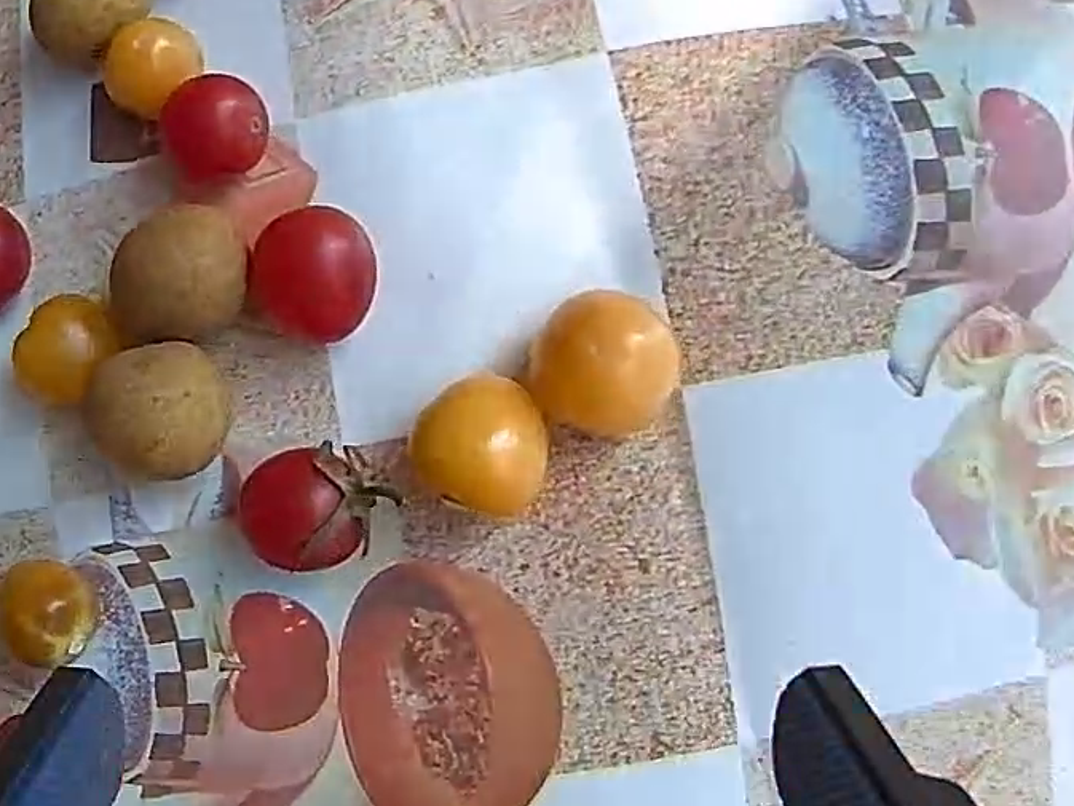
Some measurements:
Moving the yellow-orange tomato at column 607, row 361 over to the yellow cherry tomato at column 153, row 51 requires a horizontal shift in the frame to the left.
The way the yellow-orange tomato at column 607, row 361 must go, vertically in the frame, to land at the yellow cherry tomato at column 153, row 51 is up.
